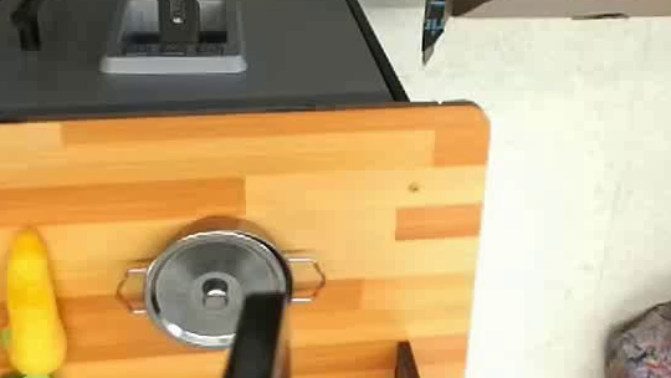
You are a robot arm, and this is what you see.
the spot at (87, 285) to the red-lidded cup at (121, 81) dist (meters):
not in this picture
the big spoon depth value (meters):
not found
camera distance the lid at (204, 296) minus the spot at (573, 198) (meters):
-0.669
